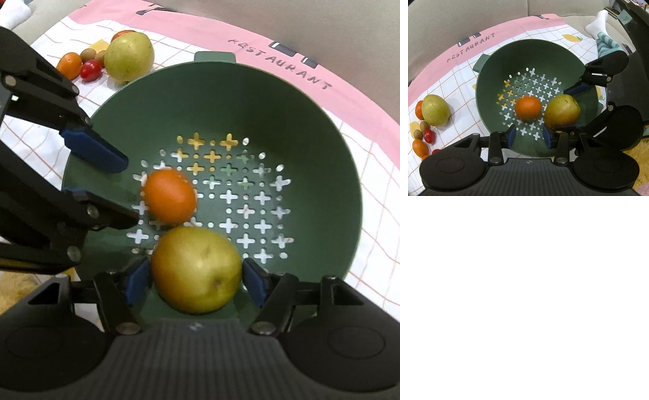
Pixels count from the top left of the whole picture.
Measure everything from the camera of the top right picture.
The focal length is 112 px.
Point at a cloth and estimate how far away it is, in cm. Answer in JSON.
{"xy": [453, 83], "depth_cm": 22.3}
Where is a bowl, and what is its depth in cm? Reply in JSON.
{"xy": [543, 52], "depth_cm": 21.0}
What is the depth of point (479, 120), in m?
0.199
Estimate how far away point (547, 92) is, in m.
0.243
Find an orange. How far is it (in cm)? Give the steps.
Location: (528, 108)
Opposite edges: (514, 108), (541, 107)
Size in the image = sqrt((541 - 514)^2 + (108 - 107)^2) = 27 px
Real size ≈ 4.3 cm
Distance from the camera = focal length * real size / size in the image = 112 * 4.3 / 27 = 17.8 cm
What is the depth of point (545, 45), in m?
0.196
